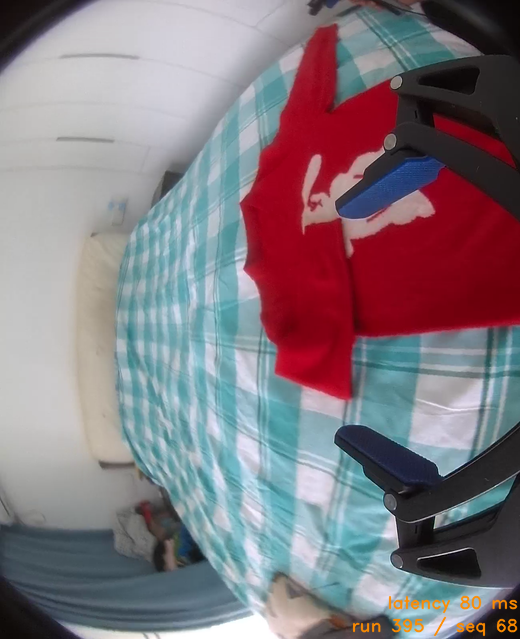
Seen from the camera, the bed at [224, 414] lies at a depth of five hundred twenty-eight millimetres.
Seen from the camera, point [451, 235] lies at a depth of one hundred seventy-seven millimetres.
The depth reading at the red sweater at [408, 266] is two hundred twenty-three millimetres.
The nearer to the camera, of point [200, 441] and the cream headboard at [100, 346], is point [200, 441].
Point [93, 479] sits one thousand three hundred four millimetres from the camera.
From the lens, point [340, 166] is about two hundred eighty-four millimetres away.
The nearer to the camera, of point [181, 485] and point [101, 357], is point [181, 485].
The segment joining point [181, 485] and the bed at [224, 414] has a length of seven hundred seven millimetres.
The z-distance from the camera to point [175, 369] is eight hundred seventy millimetres.
